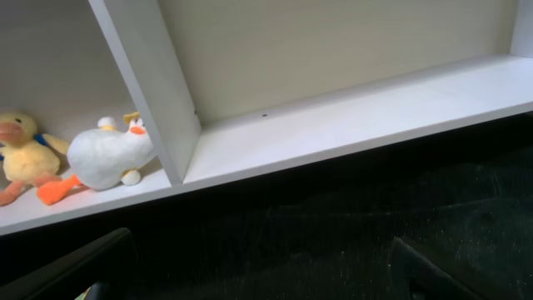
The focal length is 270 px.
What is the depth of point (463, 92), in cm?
36.5
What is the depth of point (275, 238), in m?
0.33
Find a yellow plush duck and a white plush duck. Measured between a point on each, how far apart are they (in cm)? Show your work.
Yellow plush duck: at (30, 159), depth ≈ 39.3 cm
White plush duck: at (108, 154), depth ≈ 32.1 cm
Difference across the image ≈ 15.6 cm
Depth difference = 39.3 - 32.1 = 7.2 cm
Straight-line distance = √(difference across the image² + depth difference²) = √(15.6² + 7.2²) = 17.2 cm
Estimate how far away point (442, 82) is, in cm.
41.6
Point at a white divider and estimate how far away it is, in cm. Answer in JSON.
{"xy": [130, 19], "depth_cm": 27.7}
